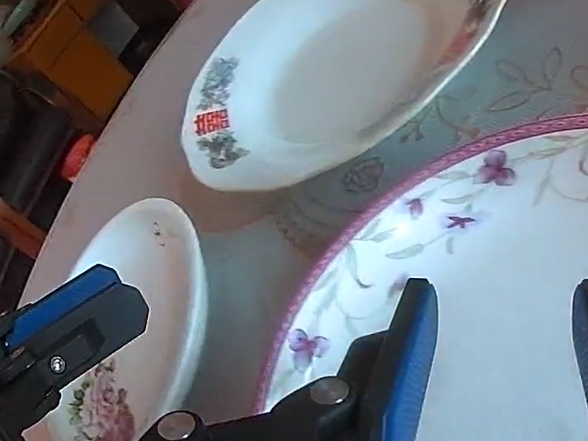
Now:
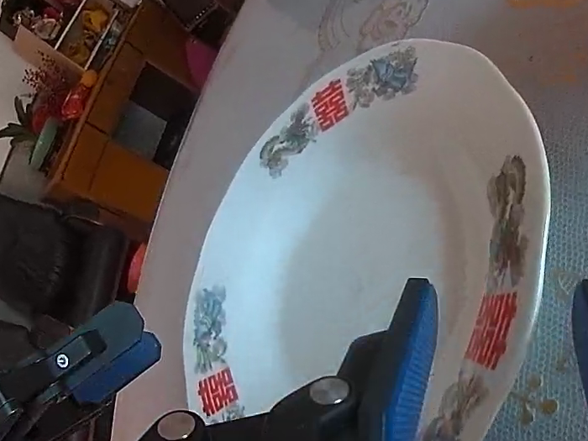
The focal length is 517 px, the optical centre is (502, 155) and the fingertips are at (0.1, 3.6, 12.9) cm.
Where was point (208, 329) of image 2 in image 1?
[217, 84]
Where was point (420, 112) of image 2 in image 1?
out of view
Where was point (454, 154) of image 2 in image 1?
out of view
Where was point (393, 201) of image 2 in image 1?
[391, 15]
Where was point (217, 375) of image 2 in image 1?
[215, 112]
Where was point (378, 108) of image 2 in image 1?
out of view
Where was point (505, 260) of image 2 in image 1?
[473, 18]
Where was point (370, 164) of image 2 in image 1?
out of view
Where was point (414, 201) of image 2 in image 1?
[408, 16]
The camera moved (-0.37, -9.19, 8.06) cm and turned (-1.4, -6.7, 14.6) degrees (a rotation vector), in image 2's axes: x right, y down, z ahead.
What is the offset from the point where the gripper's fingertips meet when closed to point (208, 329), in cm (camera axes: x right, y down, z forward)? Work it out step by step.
In image 1: (217, 84)
Lens distortion: too large to triangulate
Estimated depth ≈ 20.8 cm
Right of the camera ≈ -14.1 cm
Down from the camera ≈ 8.3 cm
From the fingertips = (right, down, depth) − fingertips = (-14.1, 8.3, 20.8) − (0.1, 3.6, 12.9) = (-14.2, 4.7, 7.9) cm
If I closed now, would that point be between the fingertips? no
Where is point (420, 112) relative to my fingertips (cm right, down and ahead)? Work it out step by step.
In image 1: out of view, so can't triangulate
Estimated depth ≈ 20.1 cm
Right of the camera = (x − centre x) × depth / focal length = (420 − 502) × 20.1 / 517 = -3.2 cm
Down from the camera = (y − centre y) × depth / focal length = (112 − 155) × 20.1 / 517 = -1.7 cm
From the fingertips = (right, down, depth) − fingertips = (-3.2, -1.7, 20.1) − (0.1, 3.6, 12.9) = (-3.3, -5.3, 7.2) cm
If I closed now, would that point be between the fingertips? no
